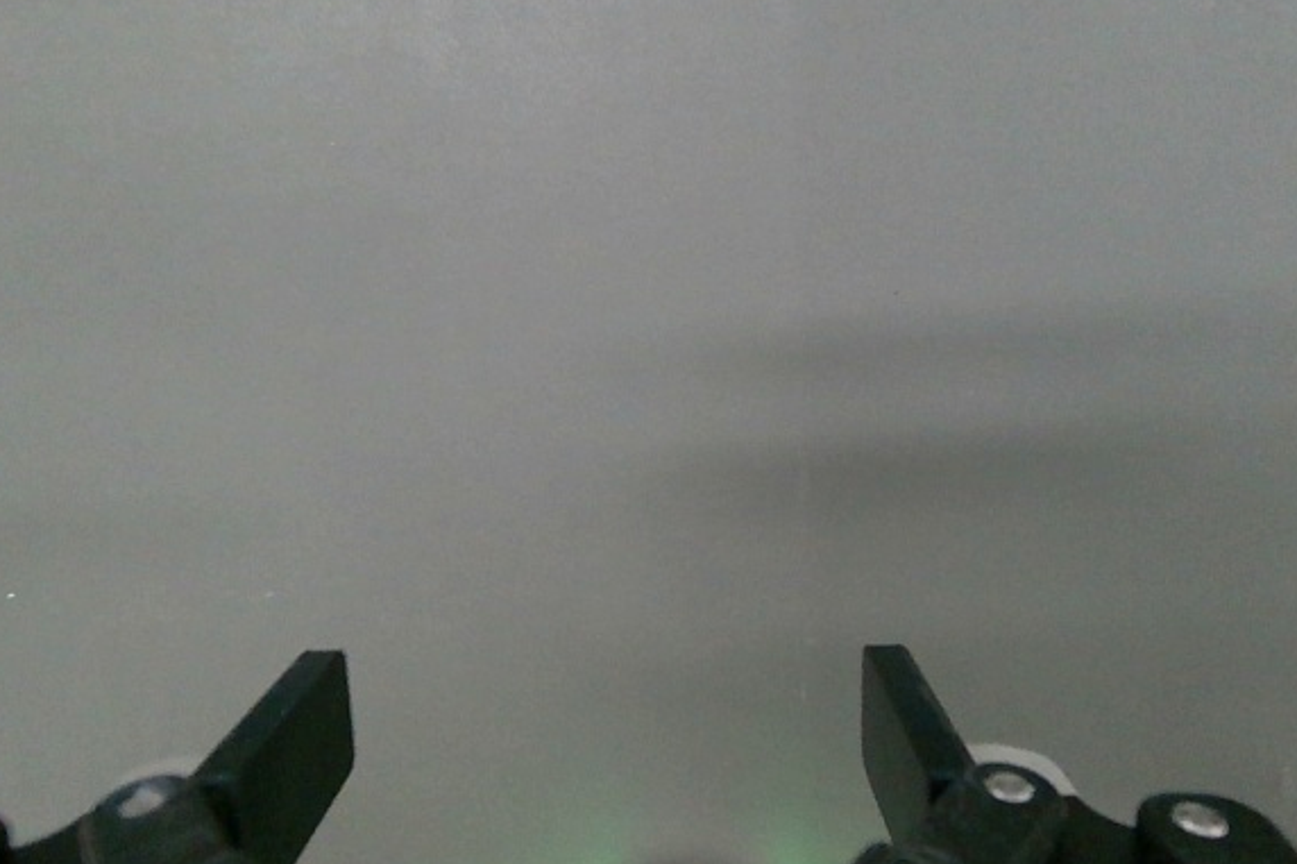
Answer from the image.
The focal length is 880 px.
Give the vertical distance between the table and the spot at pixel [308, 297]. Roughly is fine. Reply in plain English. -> The spot at pixel [308, 297] is 0 millimetres above the table.
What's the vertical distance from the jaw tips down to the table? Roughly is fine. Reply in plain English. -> The tool tip's height over the table is 413 millimetres.
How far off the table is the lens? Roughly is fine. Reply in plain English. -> The lens's height over the table is 555 millimetres.
